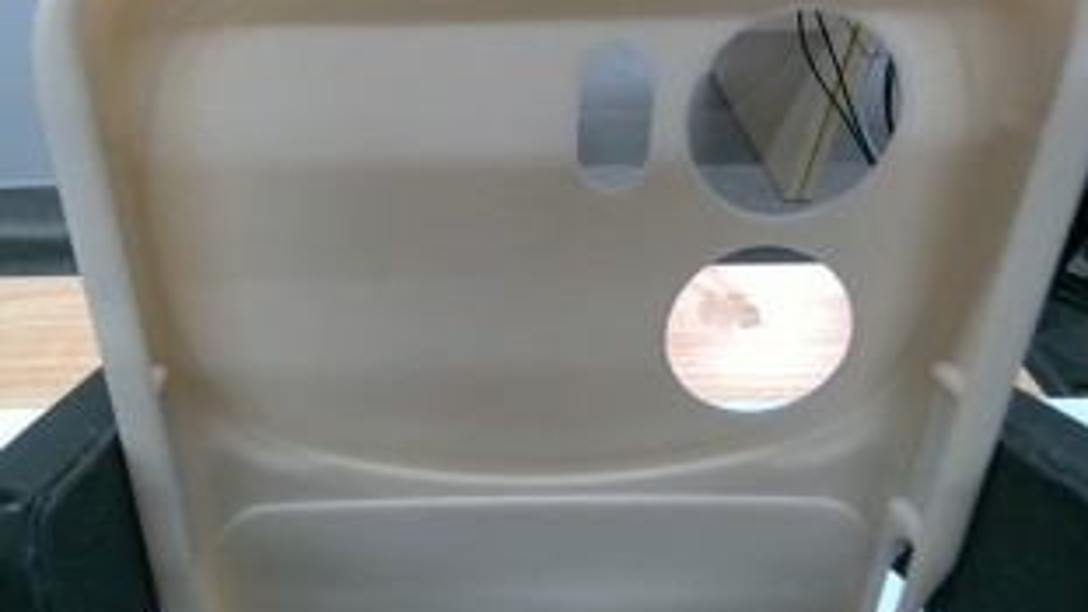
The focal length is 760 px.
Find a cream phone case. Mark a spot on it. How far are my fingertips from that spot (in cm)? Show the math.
Where the fingertips would meet: pixel (520, 372), depth ~ 11.2 cm
Cream phone case: pixel (561, 435), depth ~ 7.8 cm
Ahead = object depth - fingertip depth = 7.8 - 11.2 = -3.4 cm
Right of the fingertips ~ 0.2 cm
Down from the fingertips ~ 0.4 cm
Total distance = sqrt(ahead**2 + right**2 + down**2) = sqrt((-3.4)**2 + 0.2**2 + 0.4**2) = 3.4 cm
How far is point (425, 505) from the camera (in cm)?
8.0
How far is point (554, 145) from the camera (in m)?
0.07
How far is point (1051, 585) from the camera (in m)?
0.07
